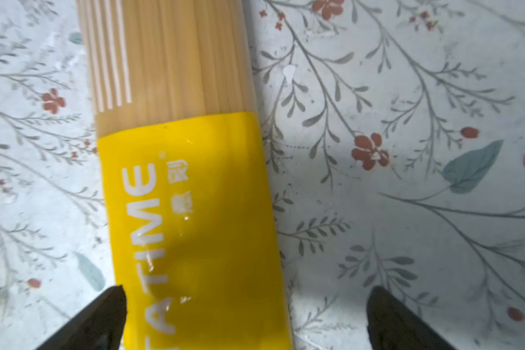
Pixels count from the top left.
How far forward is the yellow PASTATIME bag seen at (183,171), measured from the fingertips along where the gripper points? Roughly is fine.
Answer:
I'd say 3 cm.
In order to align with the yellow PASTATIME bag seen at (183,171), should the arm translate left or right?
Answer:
The answer is left.
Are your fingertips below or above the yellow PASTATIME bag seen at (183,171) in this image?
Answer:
In the image, the fingertips are below the yellow PASTATIME bag seen at (183,171).
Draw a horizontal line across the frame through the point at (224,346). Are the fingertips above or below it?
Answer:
The fingertips appear above the point at (224,346) in the frame.
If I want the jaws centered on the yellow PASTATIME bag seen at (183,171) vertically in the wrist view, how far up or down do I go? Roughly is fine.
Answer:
Move 4 cm up.
